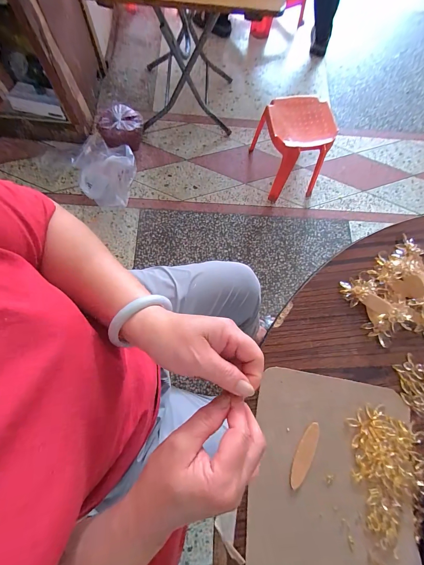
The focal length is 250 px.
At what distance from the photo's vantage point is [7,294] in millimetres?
176

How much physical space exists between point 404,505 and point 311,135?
1.13 meters

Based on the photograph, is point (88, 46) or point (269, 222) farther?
point (88, 46)

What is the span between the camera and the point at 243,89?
4.538 feet

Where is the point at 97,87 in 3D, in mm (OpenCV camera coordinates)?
(-656, -1115, 1429)

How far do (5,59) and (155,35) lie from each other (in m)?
0.89

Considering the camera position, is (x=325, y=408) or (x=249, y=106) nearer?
(x=325, y=408)

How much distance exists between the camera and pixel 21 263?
20.0cm

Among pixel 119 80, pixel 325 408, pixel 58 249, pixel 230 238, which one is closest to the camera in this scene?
pixel 58 249

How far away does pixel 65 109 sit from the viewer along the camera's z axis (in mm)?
1188

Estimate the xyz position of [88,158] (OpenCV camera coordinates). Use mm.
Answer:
(-591, -595, 1192)

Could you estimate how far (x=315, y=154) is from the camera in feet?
4.29

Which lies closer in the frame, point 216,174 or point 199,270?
point 199,270

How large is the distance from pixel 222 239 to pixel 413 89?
141.7 cm

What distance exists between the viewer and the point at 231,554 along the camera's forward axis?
258 millimetres

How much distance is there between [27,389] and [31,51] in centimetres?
147.9

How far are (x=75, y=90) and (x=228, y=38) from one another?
1.04 m

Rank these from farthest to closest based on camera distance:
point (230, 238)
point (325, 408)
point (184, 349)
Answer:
point (230, 238)
point (325, 408)
point (184, 349)

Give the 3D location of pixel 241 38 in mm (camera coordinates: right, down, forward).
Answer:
(187, -1524, 1559)

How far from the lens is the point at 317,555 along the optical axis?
10.48 inches

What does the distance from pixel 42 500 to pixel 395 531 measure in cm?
35.1

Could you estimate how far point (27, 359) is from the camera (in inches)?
7.02

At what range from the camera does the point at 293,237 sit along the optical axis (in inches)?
46.13
